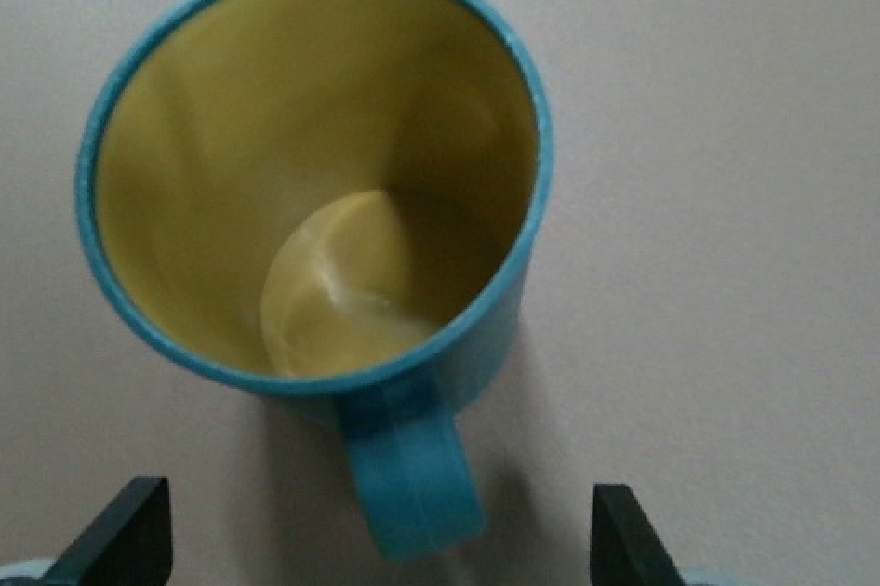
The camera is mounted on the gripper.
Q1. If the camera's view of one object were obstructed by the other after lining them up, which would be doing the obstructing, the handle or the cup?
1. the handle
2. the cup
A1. 1

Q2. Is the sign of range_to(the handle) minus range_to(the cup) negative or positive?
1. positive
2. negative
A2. 2

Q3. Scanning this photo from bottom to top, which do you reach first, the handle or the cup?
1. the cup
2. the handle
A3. 2

